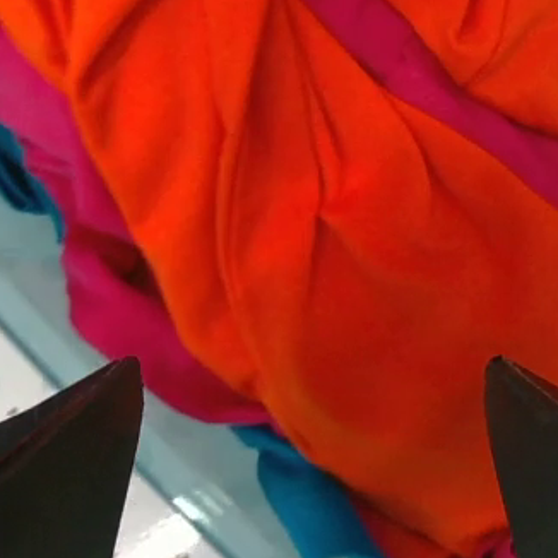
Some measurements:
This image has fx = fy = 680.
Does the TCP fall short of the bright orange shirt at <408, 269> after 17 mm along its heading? Yes.
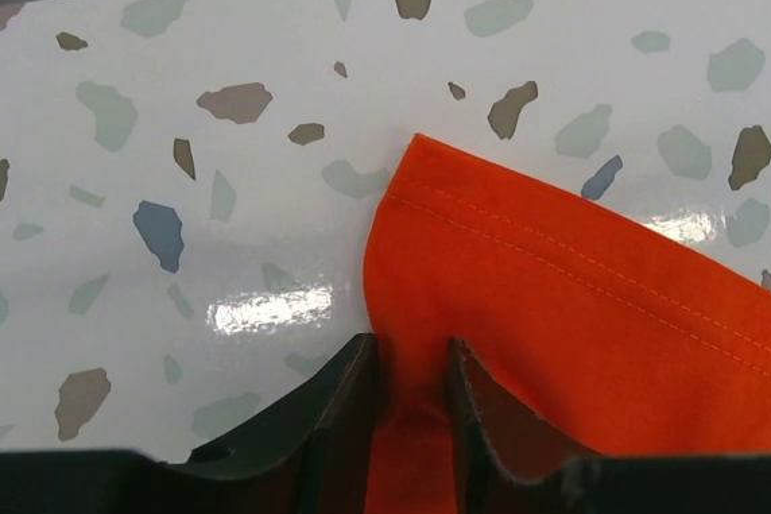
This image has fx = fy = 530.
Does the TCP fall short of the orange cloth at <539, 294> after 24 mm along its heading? No.
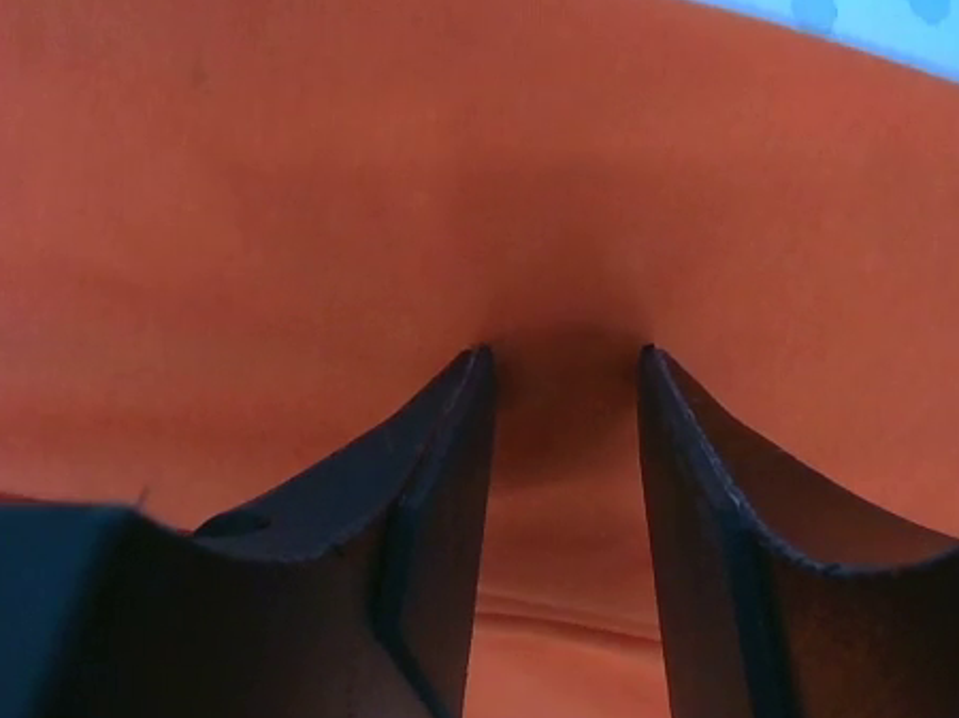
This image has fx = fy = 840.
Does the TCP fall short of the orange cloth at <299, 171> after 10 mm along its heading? Yes.
